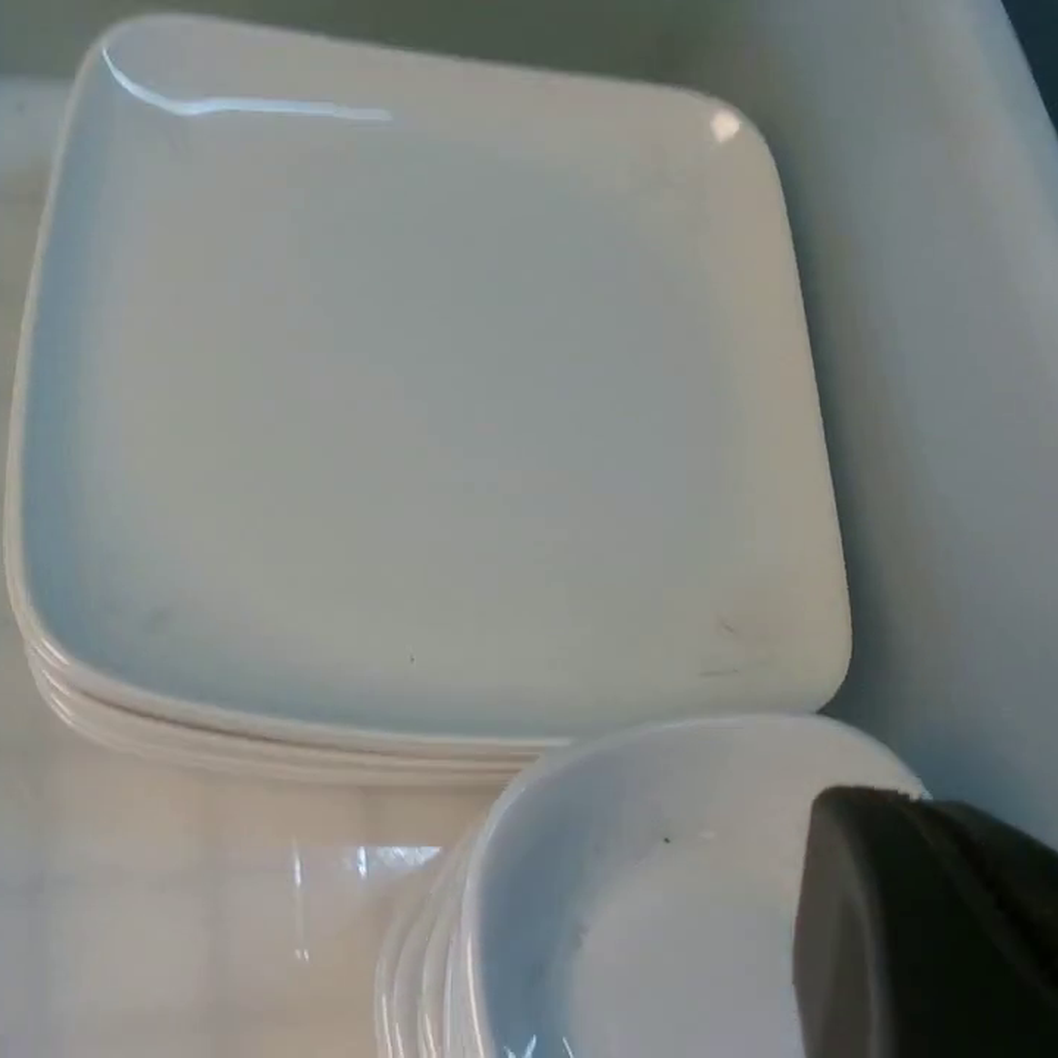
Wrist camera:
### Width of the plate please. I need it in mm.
approximately 243 mm

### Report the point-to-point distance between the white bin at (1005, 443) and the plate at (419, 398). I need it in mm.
approximately 166 mm

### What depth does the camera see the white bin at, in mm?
approximately 370 mm

